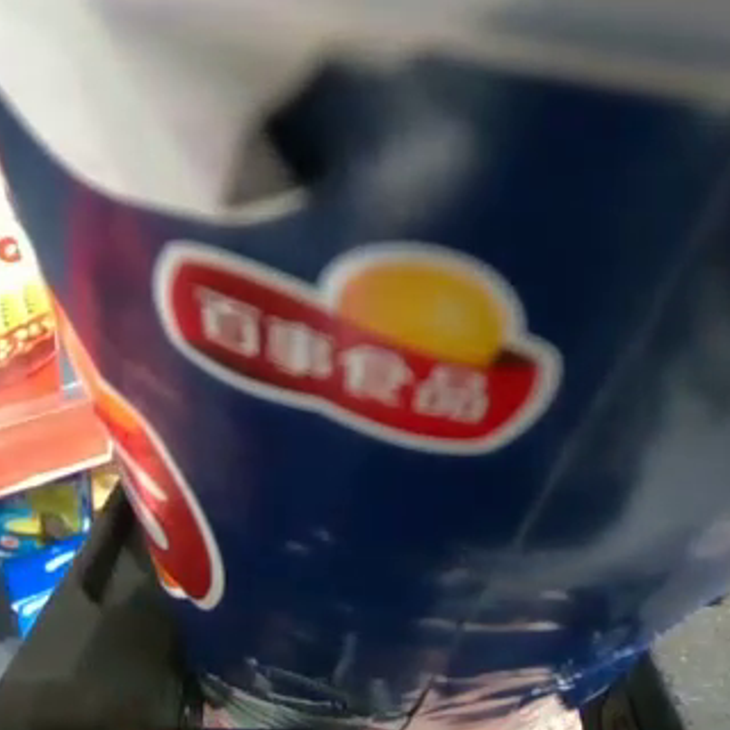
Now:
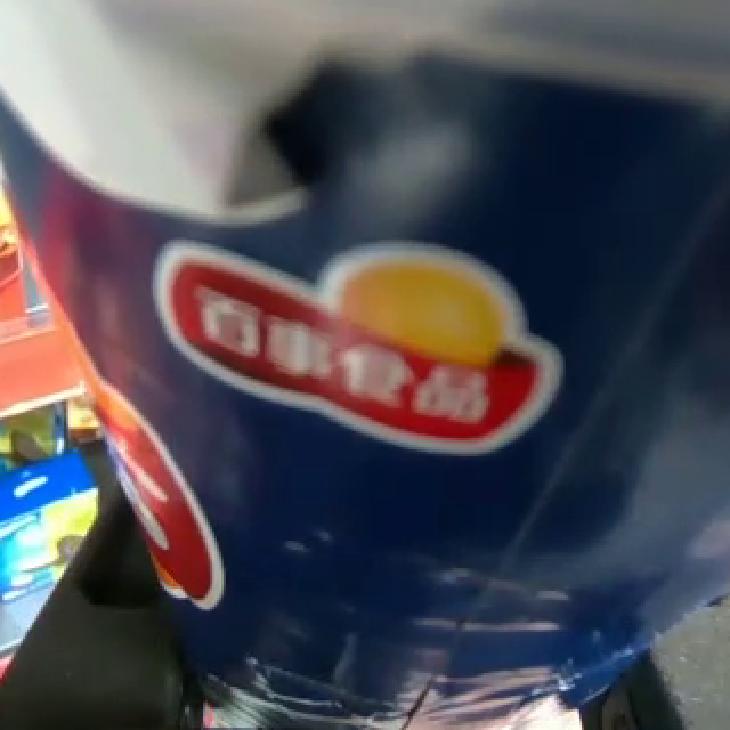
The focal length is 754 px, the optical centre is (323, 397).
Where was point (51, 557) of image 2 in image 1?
hidden
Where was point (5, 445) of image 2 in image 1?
[35, 527]
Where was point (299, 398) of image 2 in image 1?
on the gripper
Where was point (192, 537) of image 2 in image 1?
on the gripper
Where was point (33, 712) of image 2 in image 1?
on the gripper
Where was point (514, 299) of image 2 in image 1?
on the gripper
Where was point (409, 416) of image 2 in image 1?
on the gripper
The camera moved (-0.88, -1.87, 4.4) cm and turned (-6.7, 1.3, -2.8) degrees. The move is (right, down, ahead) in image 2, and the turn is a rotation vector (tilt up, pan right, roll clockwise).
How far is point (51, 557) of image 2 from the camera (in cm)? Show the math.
Same point in image 1: hidden, so can't triangulate
Depth by eye ≈ 65.7 cm
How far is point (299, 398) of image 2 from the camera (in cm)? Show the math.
Same point in image 1: it moves with the camera, so can't triangulate
Depth by eye ≈ 4.6 cm
